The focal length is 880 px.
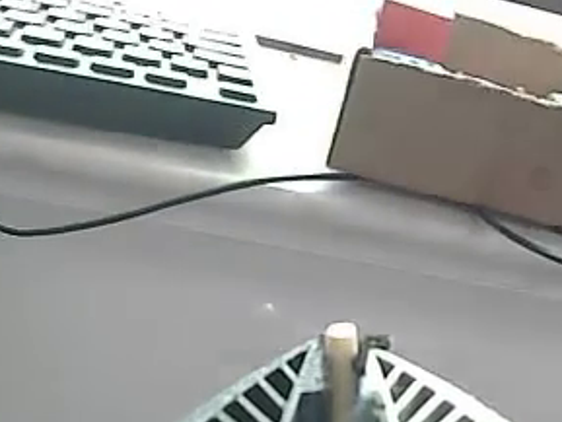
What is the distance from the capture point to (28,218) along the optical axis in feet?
1.20

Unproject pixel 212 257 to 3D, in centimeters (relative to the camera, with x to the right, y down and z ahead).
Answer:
(-3.0, 2.1, 39.9)

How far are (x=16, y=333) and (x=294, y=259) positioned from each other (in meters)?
0.13

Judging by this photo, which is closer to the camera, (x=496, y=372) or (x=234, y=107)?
(x=234, y=107)

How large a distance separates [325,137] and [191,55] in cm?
6.7

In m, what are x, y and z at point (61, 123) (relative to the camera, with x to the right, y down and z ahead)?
(-0.083, -0.033, 0.348)

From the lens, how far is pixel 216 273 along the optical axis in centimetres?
40.3

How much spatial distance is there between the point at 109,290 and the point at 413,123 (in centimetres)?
16.2

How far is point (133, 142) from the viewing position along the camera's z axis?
350 mm

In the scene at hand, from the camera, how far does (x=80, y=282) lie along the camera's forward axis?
406mm

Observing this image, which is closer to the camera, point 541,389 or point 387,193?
point 387,193

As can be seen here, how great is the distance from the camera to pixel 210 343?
0.42m

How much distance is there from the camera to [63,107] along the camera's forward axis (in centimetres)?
34.1

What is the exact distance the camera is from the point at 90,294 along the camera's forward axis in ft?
1.34

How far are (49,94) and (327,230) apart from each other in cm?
12.0

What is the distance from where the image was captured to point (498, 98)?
32.6 centimetres

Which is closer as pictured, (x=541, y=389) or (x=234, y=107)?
(x=234, y=107)

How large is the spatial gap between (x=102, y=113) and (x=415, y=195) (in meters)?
0.13

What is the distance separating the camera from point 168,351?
1.381 ft

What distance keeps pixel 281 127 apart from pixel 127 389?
14.9 centimetres

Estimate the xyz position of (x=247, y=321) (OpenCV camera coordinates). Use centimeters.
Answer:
(-1.5, 5.2, 41.4)
